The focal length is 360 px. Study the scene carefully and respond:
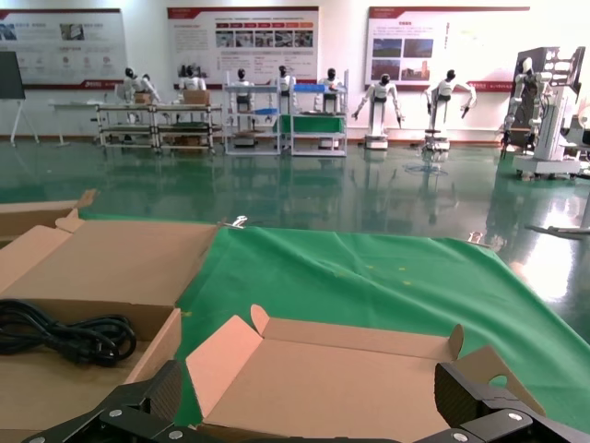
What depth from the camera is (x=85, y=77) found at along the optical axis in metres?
6.06

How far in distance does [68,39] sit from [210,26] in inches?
93.95

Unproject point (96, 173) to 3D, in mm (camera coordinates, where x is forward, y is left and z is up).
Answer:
(4198, 2347, 573)

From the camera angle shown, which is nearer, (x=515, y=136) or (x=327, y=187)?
(x=327, y=187)

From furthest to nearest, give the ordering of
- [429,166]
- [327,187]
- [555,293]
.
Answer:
[429,166], [327,187], [555,293]

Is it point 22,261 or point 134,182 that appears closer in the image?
point 22,261

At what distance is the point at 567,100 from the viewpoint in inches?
149.92

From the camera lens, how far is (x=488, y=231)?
271.8cm

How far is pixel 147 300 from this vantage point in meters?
0.45

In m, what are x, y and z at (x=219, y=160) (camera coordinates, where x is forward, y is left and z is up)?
(5.029, 1.070, 0.873)

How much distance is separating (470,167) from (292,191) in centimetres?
251.8

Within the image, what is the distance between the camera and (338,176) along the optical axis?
4.17 metres

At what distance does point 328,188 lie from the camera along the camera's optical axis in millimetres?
3730

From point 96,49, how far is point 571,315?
709.7 centimetres

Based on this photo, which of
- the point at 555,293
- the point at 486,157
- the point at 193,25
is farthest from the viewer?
the point at 193,25

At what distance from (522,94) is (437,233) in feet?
10.81

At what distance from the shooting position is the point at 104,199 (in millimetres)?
3319

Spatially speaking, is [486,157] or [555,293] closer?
[555,293]

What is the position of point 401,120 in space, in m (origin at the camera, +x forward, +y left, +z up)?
(5.443, -1.581, 1.547)

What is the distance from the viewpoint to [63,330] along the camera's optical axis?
414 mm

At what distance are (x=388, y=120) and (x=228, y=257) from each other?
5.64 metres

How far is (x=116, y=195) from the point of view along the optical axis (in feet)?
11.30

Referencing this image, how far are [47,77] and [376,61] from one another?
551.9cm
